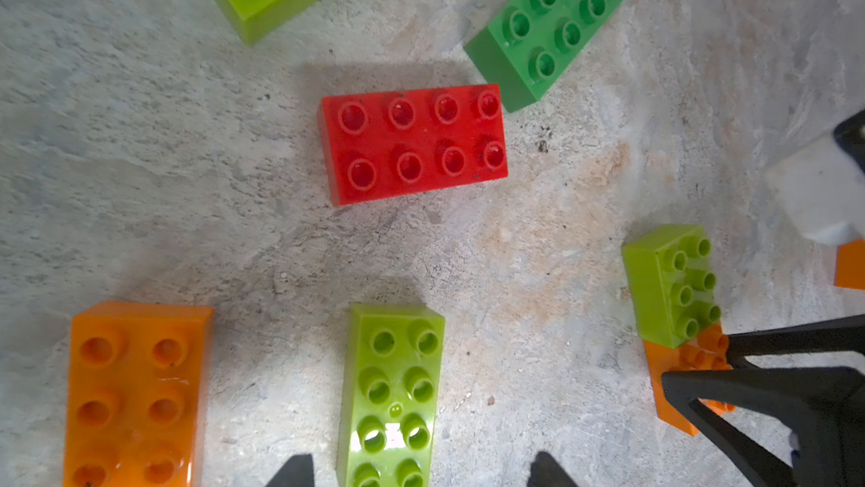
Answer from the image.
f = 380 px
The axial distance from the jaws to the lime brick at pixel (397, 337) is 0.036 metres.
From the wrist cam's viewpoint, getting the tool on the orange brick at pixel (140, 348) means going up.
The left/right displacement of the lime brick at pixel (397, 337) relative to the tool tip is 0.008 metres left.
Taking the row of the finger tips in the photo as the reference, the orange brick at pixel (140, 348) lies above it.
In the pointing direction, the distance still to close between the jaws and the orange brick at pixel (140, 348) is 0.018 metres.
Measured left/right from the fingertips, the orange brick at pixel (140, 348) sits 0.076 metres left.
